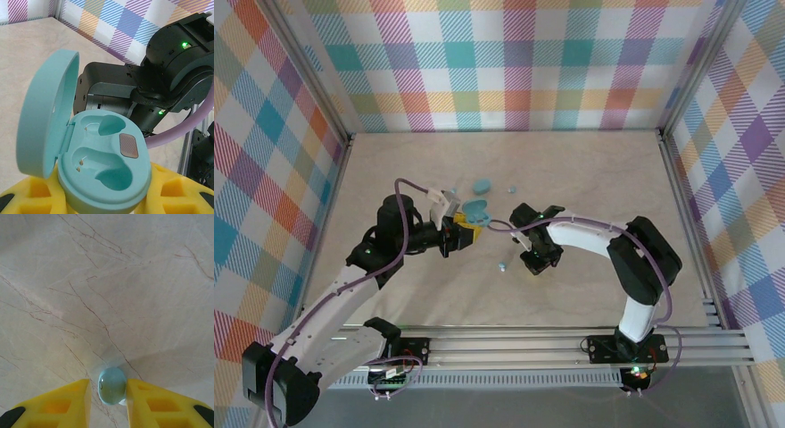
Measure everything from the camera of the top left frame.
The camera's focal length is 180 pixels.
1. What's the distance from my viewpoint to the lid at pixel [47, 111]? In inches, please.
Depth: 2 in.
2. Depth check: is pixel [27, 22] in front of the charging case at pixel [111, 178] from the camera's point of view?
No.
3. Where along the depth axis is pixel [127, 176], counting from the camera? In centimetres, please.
Close to 7 cm.
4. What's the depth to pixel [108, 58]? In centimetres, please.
Somewhere near 70 cm.
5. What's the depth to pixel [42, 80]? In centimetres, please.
That's 6 cm.
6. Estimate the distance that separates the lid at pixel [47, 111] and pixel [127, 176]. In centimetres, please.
Roughly 4 cm in a straight line.
